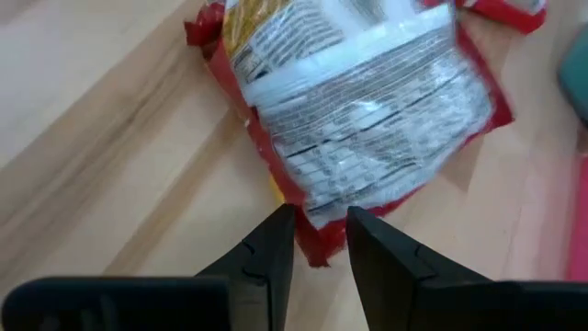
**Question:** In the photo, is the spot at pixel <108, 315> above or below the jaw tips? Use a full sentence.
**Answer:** In the photo, the spot at pixel <108, 315> is below the jaw tips.

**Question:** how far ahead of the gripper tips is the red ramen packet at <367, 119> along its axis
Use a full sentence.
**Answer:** The forward distance from the fingertips along the gripper's pointing direction to the red ramen packet at <367, 119> is 0.9 cm.

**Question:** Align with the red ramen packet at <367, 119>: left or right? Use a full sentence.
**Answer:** To center on the red ramen packet at <367, 119>, the arm must translate right.

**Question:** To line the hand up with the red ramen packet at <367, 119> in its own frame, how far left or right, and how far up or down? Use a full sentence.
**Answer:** The sideways and vertical offset from the gripper's axis to the red ramen packet at <367, 119> is 1.6 cm right and 3.4 cm up.

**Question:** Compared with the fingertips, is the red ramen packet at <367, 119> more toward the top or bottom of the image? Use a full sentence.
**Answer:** The red ramen packet at <367, 119> is nearer the top of the image than the fingertips.

